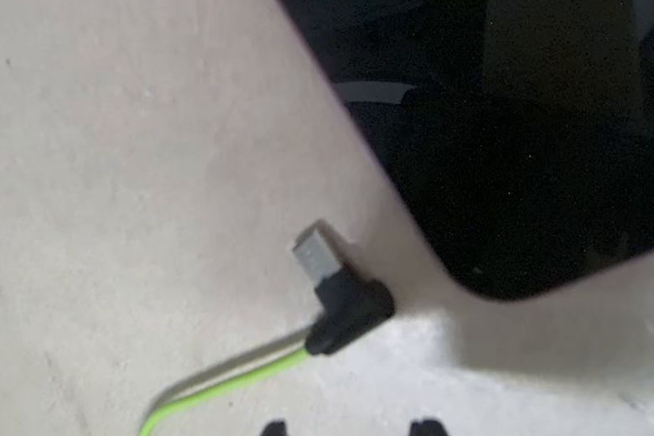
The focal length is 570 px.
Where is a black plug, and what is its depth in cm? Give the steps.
Position in the image: (359, 303)
Endpoints: (297, 240), (358, 337)
Size in the image = √((358 − 297)² + (337 − 240)²) = 115 px
Real size ≈ 2.1 cm
Depth = focal length × real size ÷ size in the image = 570 × 2.1 ÷ 115 = 10.4 cm
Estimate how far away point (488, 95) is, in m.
0.086
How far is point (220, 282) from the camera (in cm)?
12.3
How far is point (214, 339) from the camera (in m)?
0.129
